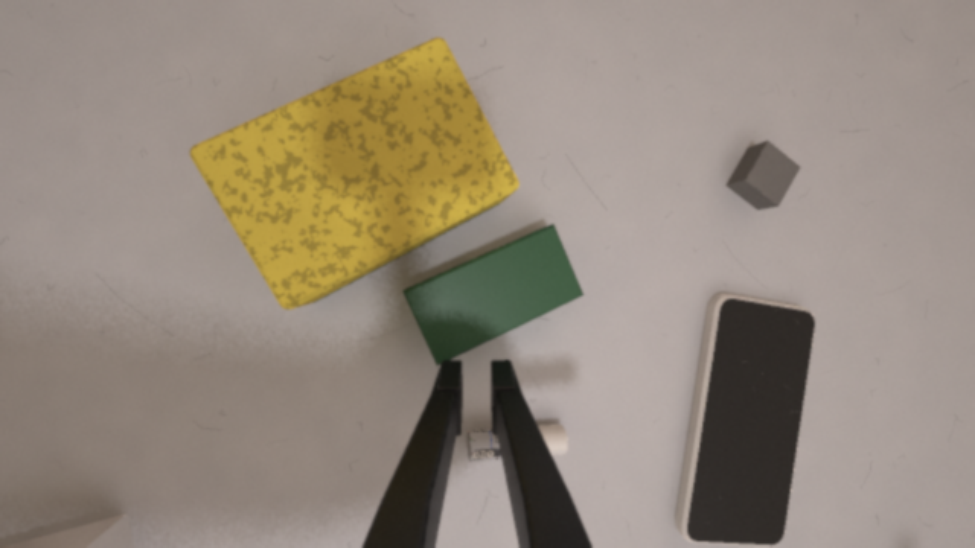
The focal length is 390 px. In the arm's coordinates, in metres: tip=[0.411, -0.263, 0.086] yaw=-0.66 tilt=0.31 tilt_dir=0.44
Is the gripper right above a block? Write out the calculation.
Block: pixel (492, 294)
Spot straight below the gripper: (468, 365)
Offset right in the picture ≈ 0.009 m
Offset up in the picture ≈ 0.037 m
Picture right, in the arm's axes = (cos(yaw), sin(yaw)) = (cos(-0.66), sin(-0.66)) = (0.790, -0.613)
Picture up, in the arm's axes = (-sin(yaw), cos(yaw)) = (0.613, 0.790)
Move = offset right × picture right + offset up × picture up = 0.009 × (0.790, -0.613) + 0.037 × (0.613, 0.790) = (0.030, 0.024) m
New position = tip + move = (0.411, -0.263) + (0.030, 0.024) = (0.441, -0.239) m
Distance to move = √(0.030² + 0.024²) = 0.038 m
Lined up (within 0.02 m)? 0.038 ≥ 0.02, so no
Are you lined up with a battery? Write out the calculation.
Battery: pixel (489, 446)
Spot straight below the gripper: (468, 365)
Offset right in the picture ≈ 0.009 m
Offset up in the picture ≈ -0.037 m
Picture right, in the arm's axes = (cos(yaw), sin(yaw)) = (cos(-0.66), sin(-0.66)) = (0.790, -0.613)
Picture up, in the arm's axes = (-sin(yaw), cos(yaw)) = (0.613, 0.790)
Move = offset right × picture right + offset up × picture up = 0.009 × (0.790, -0.613) + (-0.037) × (0.613, 0.790) = (-0.016, -0.035) m
New position = tip + move = (0.411, -0.263) + (-0.016, -0.035) = (0.395, -0.298) m
Distance to move = √((-0.016)² + (-0.035)²) = 0.038 m
Lined up (within 0.02 m)? 0.038 ≥ 0.02, so no
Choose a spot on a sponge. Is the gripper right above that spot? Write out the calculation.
Sponge: pixel (357, 172)
Spot straight below the gripper: (468, 365)
Offset right in the picture ≈ -0.049 m
Offset up in the picture ≈ 0.089 m
Picture right, in the arm's axes = (cos(yaw), sin(yaw)) = (cos(-0.66), sin(-0.66)) = (0.790, -0.613)
Picture up, in the arm's axes = (-sin(yaw), cos(yaw)) = (0.613, 0.790)
Move = offset right × picture right + offset up × picture up = -0.049 × (0.790, -0.613) + 0.089 × (0.613, 0.790) = (0.016, 0.100) m
New position = tip + move = (0.411, -0.263) + (0.016, 0.100) = (0.427, -0.163) m
Distance to move = √(0.016² + 0.100²) = 0.101 m
Lined up (within 0.02 m)? 0.101 ≥ 0.02, so no
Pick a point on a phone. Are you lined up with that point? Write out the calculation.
Phone: pixel (745, 422)
Spot straight below the gripper: (468, 365)
Offset right in the picture ≈ 0.158 m
Offset up in the picture ≈ -0.038 m
Picture right, in the arm's axes = (cos(yaw), sin(yaw)) = (cos(-0.66), sin(-0.66)) = (0.790, -0.613)
Picture up, in the arm's axes = (-sin(yaw), cos(yaw)) = (0.613, 0.790)
Move = offset right × picture right + offset up × picture up = 0.158 × (0.790, -0.613) + (-0.038) × (0.613, 0.790) = (0.102, -0.127) m
New position = tip + move = (0.411, -0.263) + (0.102, -0.127) = (0.513, -0.390) m
Distance to move = √(0.102² + (-0.127)²) = 0.163 m
Lined up (within 0.02 m)? 0.163 ≥ 0.02, so no
